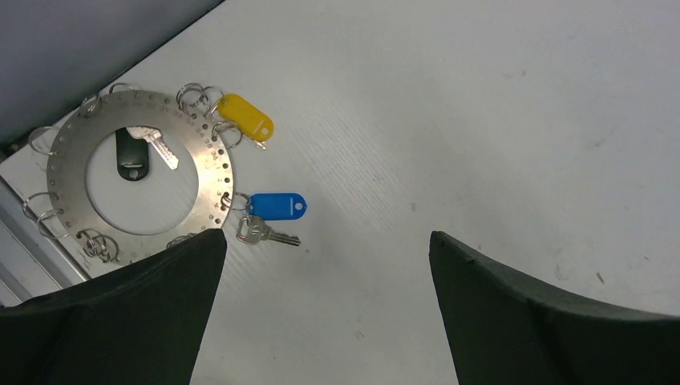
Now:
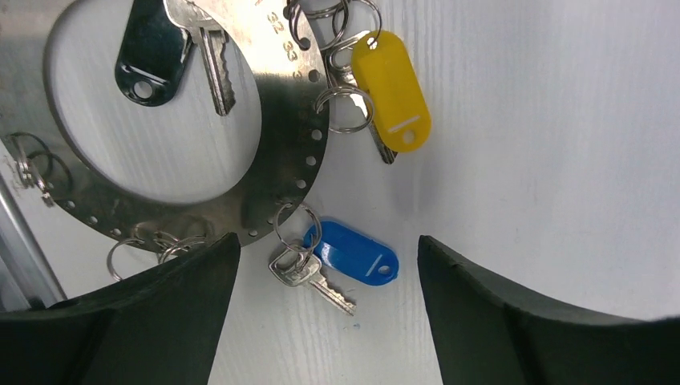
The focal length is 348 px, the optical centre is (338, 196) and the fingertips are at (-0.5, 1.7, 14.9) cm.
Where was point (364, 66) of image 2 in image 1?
[226, 113]
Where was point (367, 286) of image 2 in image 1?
[297, 222]
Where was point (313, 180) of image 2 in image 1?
[234, 179]
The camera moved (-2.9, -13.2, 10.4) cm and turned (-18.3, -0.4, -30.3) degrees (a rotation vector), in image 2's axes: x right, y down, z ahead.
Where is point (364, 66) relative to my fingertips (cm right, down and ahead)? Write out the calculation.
Same point in image 1: (226, 113)
Lens distortion: small
Corrected for the turn = (226, 113) rotated by (18.3, 0.4, 30.3) degrees = (309, -70)
Disparity in y = -70 - 66 = -136 px
Pixels from centre = -70 - 196 = -266 px
Depth = (focal length · move down - pixels from centre · move ahead) / disparity = (348 · (-13.2) - (-266) · 10.4) / (-136) = (-4593.6 - (-2766.4)) / (-136) = -1827.2 / (-136) = 13.4 cm
Right of the camera = (x - centre x) · depth / focal length = (364 - 338) · 13.4 / 348 = 1.0 cm
Down from the camera = (y - centre y) · depth / focal length = (66 - 196) · 13.4 / 348 = -5.0 cm
Offset = (right, down, depth) - fingertips = (1.0, -5.0, 13.4) - (-0.5, 1.7, 14.9) = (1.5, -6.7, -1.5) cm
Between the fingers? no
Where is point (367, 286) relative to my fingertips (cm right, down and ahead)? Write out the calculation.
Same point in image 1: (297, 222)
Lens distortion: small
Corrected for the turn = (297, 222) rotated by (18.3, 0.4, 30.3) degrees = (320, 89)
Disparity in y = 89 - 286 = -197 px
Pixels from centre = 89 - 196 = -107 px
Depth = (focal length · move down - pixels from centre · move ahead) / disparity = (348 · (-13.2) - (-107) · 10.4) / (-197) = (-4593.6 - (-1112.8)) / (-197) = -3480.8 / (-197) = 17.7 cm
Right of the camera = (x - centre x) · depth / focal length = (367 - 338) · 17.7 / 348 = 1.5 cm
Down from the camera = (y - centre y) · depth / focal length = (286 - 196) · 17.7 / 348 = 4.6 cm
Offset = (right, down, depth) - fingertips = (1.5, 4.6, 17.7) - (-0.5, 1.7, 14.9) = (2.0, 2.9, 2.8) cm
Between the fingers? no
